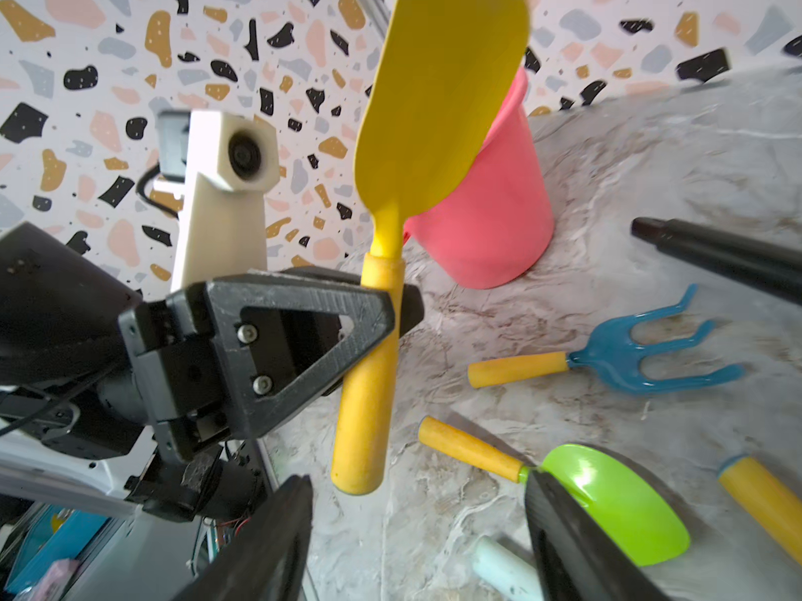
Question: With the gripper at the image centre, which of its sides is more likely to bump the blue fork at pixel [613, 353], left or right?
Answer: right

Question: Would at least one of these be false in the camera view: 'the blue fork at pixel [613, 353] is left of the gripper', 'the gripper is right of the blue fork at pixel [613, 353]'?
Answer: yes

